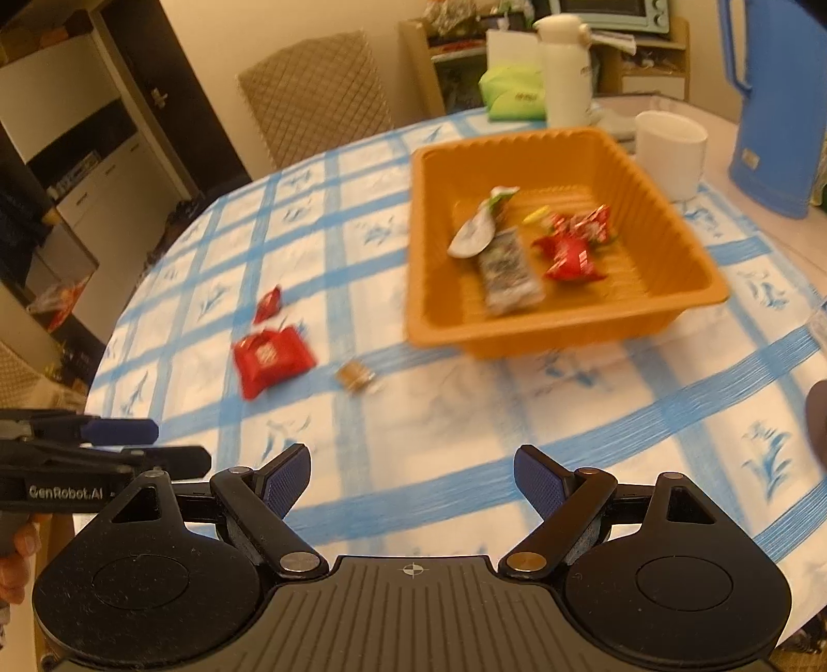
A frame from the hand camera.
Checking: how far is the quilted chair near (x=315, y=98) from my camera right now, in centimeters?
98.4 centimeters

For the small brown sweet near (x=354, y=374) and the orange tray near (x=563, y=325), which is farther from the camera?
The small brown sweet

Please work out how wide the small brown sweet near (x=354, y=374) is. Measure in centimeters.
2.6 centimeters

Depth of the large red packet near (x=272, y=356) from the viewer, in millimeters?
305 millimeters

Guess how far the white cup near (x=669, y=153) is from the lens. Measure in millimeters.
284 millimeters

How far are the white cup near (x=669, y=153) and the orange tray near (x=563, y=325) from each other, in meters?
0.266 meters

